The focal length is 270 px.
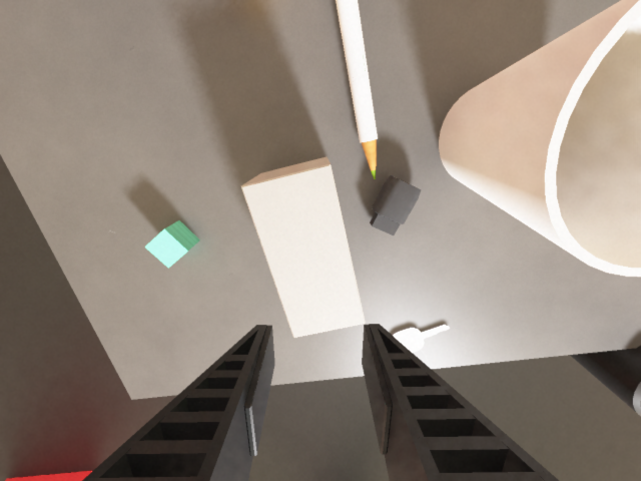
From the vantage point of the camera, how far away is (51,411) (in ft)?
4.725

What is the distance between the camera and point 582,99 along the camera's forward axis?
0.133 m

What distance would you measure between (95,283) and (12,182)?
129.7 centimetres

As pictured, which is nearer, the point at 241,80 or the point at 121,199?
the point at 241,80

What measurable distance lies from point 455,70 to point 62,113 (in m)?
0.234

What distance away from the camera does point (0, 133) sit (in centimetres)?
16.3

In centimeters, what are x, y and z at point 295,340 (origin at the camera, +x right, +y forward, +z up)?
(-2.1, 22.3, -8.4)

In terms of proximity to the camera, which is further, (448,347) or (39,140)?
(448,347)

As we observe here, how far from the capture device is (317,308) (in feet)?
0.498

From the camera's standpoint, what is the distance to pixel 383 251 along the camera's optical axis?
19.4 centimetres

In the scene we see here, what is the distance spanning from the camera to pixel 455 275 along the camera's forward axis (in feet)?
0.663

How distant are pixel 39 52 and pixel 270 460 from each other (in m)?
2.057

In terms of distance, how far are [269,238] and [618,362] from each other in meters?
0.328

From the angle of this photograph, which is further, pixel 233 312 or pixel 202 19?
pixel 233 312

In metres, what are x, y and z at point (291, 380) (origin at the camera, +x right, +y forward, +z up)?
(-0.026, 0.239, -0.126)

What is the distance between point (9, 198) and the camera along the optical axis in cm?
102.3

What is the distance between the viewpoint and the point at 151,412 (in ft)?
4.761
